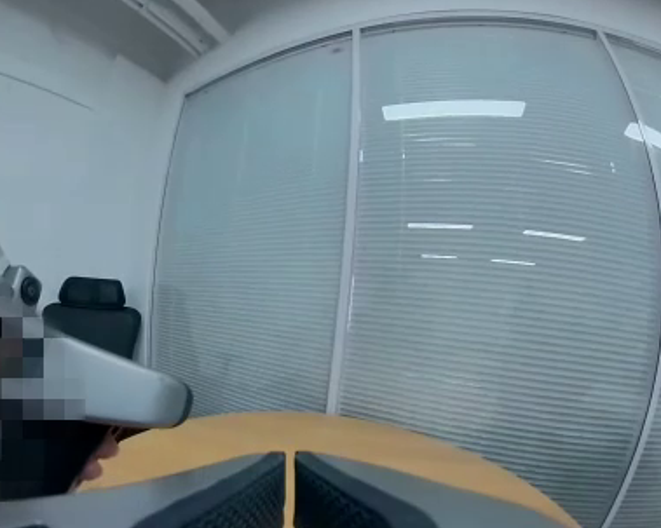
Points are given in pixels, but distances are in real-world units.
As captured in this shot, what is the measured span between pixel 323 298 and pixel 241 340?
15.44 inches

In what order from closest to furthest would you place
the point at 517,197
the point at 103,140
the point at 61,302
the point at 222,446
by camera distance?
1. the point at 222,446
2. the point at 517,197
3. the point at 61,302
4. the point at 103,140

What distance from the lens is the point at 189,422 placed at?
563mm

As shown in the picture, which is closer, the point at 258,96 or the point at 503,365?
the point at 503,365

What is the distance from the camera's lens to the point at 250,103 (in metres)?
1.207

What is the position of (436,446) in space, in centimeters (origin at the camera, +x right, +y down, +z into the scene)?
(32.1, 49.5, 61.4)

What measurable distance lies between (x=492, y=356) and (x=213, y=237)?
1165 mm

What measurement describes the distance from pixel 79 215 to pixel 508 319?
75.51 inches

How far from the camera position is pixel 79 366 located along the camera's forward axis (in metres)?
0.067

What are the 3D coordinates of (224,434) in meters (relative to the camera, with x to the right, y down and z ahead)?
(-0.264, 0.429, 0.537)

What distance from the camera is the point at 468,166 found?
32.90 inches

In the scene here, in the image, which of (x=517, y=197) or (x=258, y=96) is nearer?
(x=517, y=197)

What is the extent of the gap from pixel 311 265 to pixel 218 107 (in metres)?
1.058

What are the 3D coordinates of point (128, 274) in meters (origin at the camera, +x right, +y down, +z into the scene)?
(-1.190, 0.013, 1.298)

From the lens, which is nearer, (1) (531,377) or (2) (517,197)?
(1) (531,377)

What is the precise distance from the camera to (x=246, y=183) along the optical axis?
111.8 centimetres

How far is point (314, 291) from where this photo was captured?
36.54 inches

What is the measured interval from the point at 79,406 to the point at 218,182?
127.7cm

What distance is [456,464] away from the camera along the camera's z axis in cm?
52.0

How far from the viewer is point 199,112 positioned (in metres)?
1.337

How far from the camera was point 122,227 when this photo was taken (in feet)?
4.210

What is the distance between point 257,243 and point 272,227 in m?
0.091

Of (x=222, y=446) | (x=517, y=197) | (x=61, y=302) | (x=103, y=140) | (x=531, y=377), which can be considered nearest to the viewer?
(x=222, y=446)
